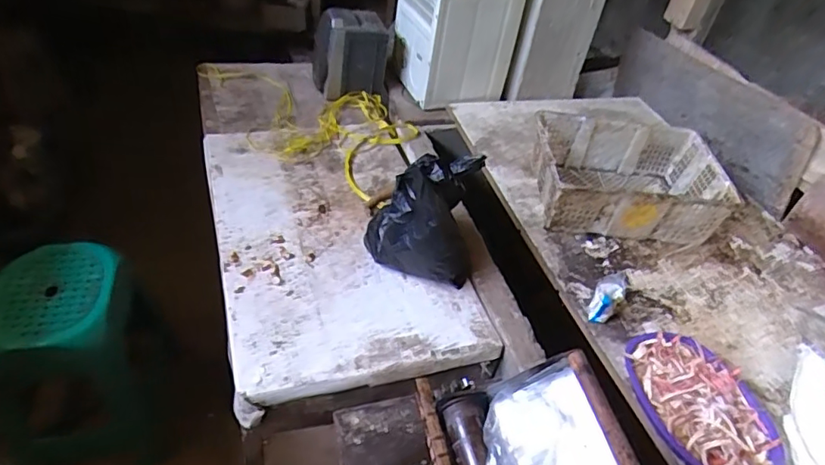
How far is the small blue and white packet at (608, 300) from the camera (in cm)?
123.3
